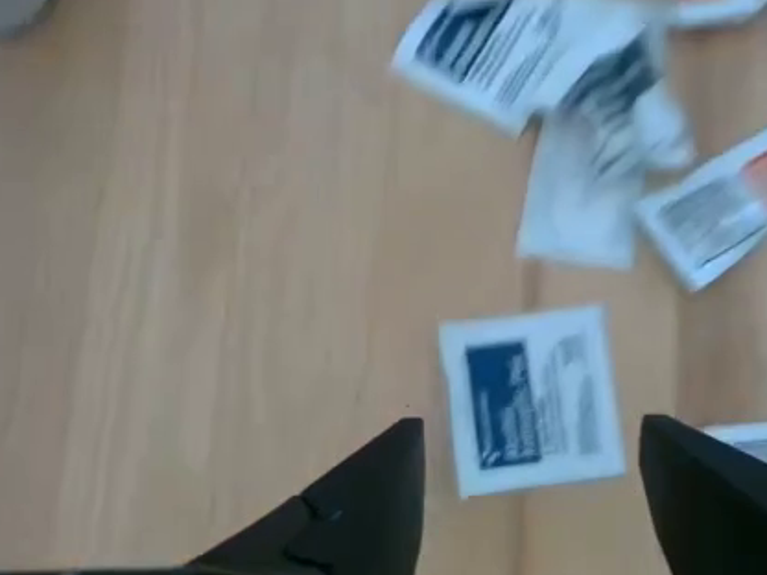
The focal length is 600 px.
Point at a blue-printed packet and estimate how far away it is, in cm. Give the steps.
Pixel: (535, 400)
Edge pixels: (520, 315), (543, 485)
Apparent size = √((543 - 520)² + (485 - 315)²) = 172 px
Physical size ≈ 5.0 cm
Depth = focal length × physical size / apparent size = 600 × 5.0 / 172 = 17.4 cm
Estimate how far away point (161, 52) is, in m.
0.199
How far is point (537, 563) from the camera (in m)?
0.171
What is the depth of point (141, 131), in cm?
19.6
